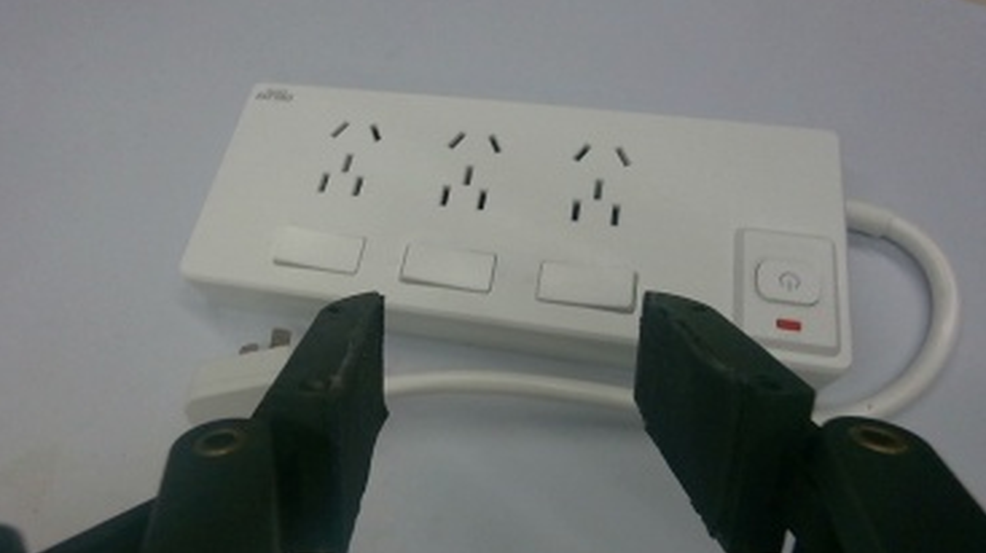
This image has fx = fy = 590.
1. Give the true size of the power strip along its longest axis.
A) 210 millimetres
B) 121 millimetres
A
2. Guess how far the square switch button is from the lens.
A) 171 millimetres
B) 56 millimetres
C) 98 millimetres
A
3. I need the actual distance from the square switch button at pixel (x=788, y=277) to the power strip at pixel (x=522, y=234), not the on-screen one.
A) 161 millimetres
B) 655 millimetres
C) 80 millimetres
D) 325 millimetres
C
